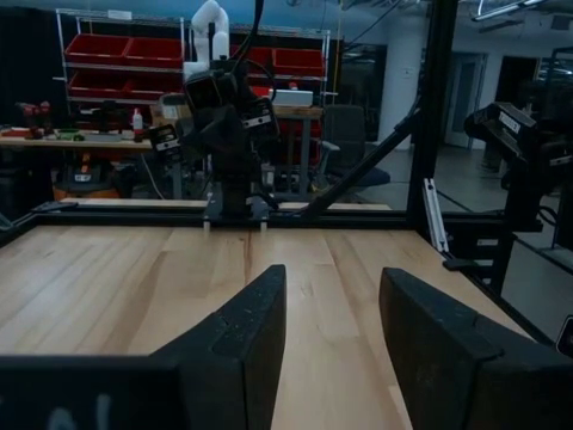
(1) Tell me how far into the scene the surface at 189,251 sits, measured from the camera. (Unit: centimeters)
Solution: 62.4 cm
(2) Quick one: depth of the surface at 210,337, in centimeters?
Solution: 6.6 cm
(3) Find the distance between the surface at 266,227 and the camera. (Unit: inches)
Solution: 29.2 in
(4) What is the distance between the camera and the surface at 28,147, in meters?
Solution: 2.672 m
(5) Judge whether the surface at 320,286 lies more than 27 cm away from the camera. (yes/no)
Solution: yes
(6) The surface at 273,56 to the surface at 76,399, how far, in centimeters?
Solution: 395.8 cm
